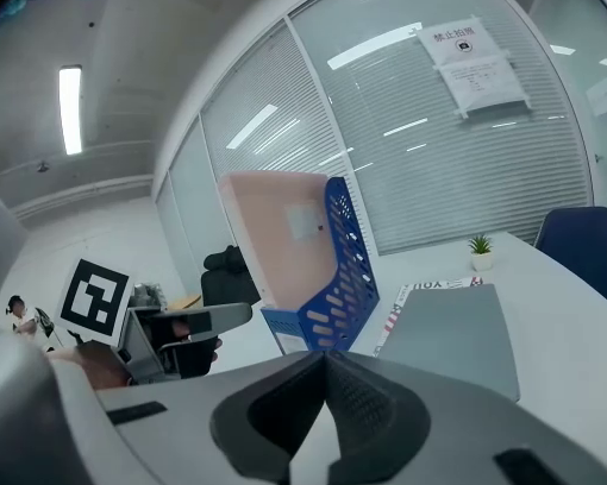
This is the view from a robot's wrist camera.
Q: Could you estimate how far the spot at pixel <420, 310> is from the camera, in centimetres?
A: 23 cm.
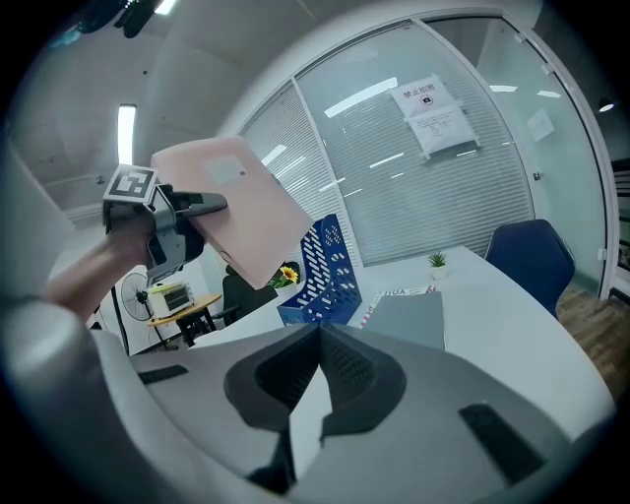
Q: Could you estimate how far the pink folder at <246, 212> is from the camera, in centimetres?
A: 27 cm.
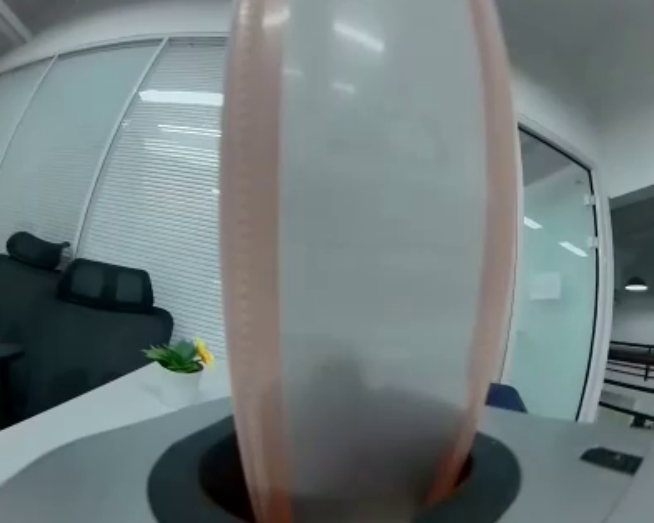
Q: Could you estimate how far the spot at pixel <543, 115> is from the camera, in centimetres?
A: 133 cm.
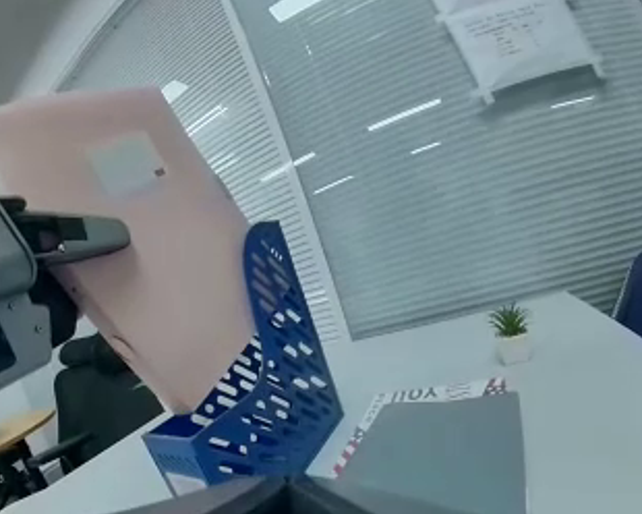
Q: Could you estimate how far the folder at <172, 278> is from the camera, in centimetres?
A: 28 cm.
